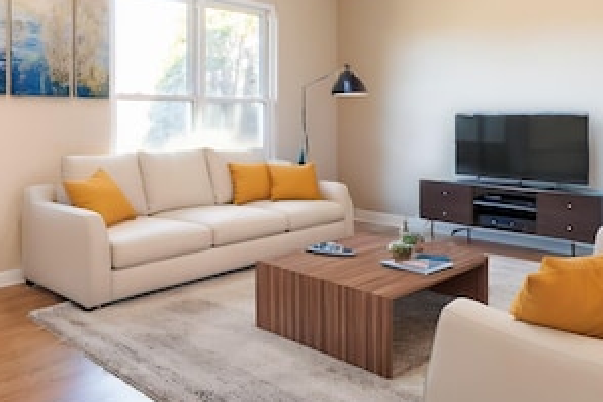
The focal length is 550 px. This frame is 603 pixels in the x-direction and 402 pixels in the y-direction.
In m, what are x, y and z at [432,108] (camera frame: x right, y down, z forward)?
(1.24, -0.95, 5.62)

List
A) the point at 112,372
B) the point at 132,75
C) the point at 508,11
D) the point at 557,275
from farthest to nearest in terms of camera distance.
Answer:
the point at 508,11 → the point at 132,75 → the point at 112,372 → the point at 557,275

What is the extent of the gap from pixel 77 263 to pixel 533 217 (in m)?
3.55

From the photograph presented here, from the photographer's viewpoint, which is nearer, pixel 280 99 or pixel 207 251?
pixel 207 251

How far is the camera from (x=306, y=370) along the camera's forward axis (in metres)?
2.60

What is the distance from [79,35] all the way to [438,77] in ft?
11.3

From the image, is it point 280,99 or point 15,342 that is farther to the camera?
point 280,99

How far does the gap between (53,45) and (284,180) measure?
7.01 feet

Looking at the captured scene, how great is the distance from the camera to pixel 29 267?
3544 mm

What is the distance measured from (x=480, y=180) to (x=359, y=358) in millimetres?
3052

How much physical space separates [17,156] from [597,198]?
421 centimetres

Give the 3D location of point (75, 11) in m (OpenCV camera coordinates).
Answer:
(-1.65, -1.38, 3.66)

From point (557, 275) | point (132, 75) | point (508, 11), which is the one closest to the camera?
point (557, 275)

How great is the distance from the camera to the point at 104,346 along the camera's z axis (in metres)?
2.68

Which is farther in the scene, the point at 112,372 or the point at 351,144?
the point at 351,144

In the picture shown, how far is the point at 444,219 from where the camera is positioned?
525 cm

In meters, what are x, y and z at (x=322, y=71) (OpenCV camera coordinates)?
(0.21, -1.45, 6.05)

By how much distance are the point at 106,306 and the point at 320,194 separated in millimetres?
2195

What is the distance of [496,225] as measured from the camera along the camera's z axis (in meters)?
4.96

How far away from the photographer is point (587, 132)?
4764mm

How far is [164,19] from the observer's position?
4.43 metres

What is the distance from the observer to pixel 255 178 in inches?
181

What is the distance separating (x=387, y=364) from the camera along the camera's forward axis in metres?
2.58
